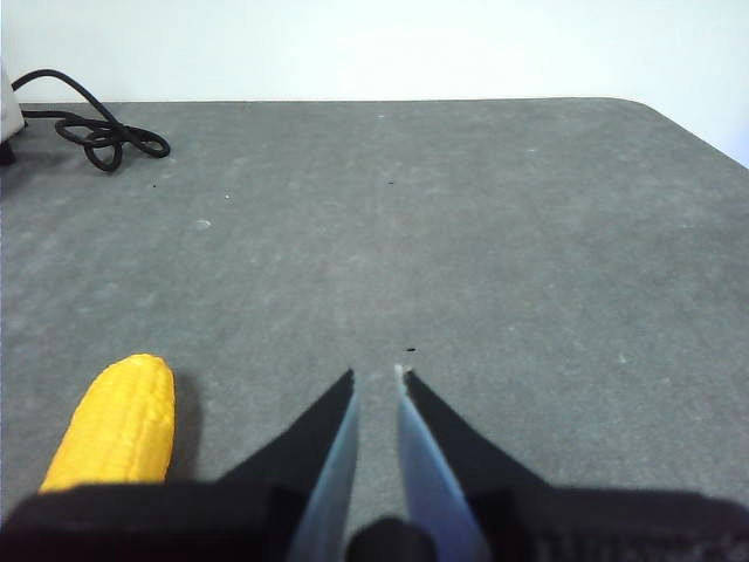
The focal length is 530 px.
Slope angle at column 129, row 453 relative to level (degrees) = 37
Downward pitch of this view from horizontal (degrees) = 35
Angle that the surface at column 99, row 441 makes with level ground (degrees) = 7
